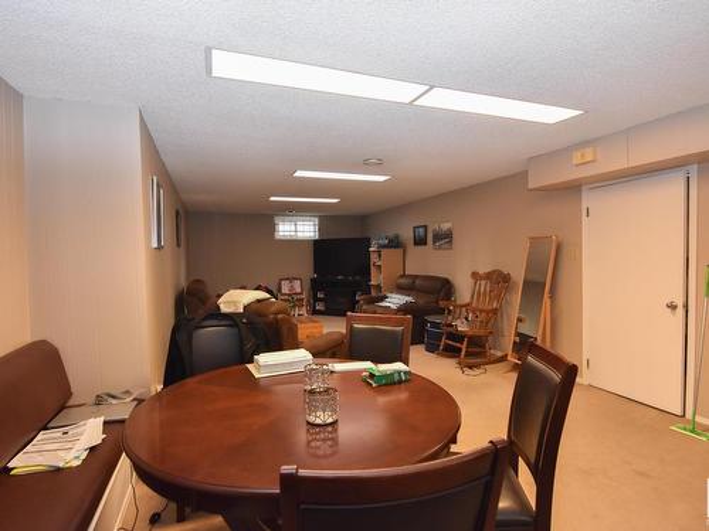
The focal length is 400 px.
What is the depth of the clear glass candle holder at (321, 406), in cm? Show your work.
Edge pixels: (321, 386), (321, 426)
True span ≈ 14.3 cm
Span in pixels = 426 - 386 = 40 px
Distance from the camera = focal length · true span / span in pixels = 400 · 14.3 / 40 = 143.0 cm
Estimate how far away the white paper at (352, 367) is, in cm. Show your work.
Edge pixels: (329, 368), (374, 365)
True span ≈ 24.1 cm
Span in pixels = √((374 - 329)² + (368 - 365)²) = 45 px
Distance from the camera = focal length · true span / span in pixels = 400 · 24.1 / 45 = 214.2 cm
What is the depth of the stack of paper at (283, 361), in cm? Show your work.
Edge pixels: (254, 365), (312, 357)
True span ≈ 30.6 cm
Span in pixels = √((312 - 254)² + (365 - 357)²) = 59 px
Distance from the camera = focal length · true span / span in pixels = 400 · 30.6 / 59 = 207.5 cm
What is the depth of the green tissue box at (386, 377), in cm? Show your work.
Edge pixels: (363, 376), (409, 379)
True span ≈ 21.9 cm
Span in pixels = √((409 - 363)² + (379 - 376)²) = 46 px
Distance from the camera = focal length · true span / span in pixels = 400 · 21.9 / 46 = 190.4 cm
